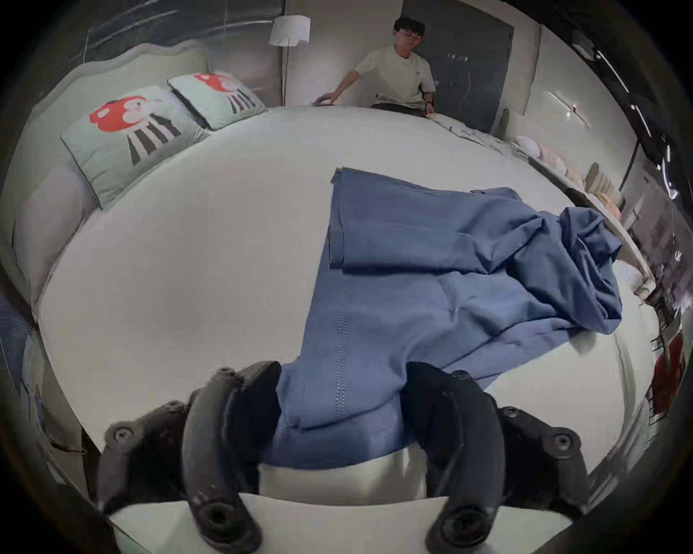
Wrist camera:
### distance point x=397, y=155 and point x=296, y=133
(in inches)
around 10.2 in

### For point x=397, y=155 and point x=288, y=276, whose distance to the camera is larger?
point x=397, y=155

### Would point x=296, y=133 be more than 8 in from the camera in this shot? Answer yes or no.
yes

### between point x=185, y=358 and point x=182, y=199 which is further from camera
point x=182, y=199

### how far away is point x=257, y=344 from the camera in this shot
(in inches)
around 4.5 in

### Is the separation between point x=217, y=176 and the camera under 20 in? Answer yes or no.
yes

